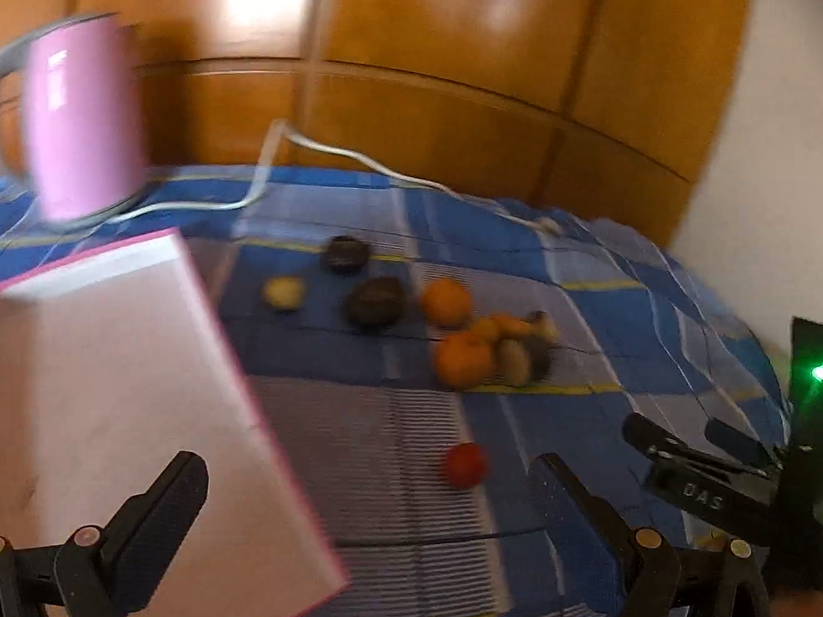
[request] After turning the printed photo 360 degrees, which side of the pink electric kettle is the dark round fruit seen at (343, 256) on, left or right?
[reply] Right
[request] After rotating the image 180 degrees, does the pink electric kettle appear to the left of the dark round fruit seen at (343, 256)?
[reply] No
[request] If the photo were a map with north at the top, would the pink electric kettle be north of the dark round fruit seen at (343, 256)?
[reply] Yes
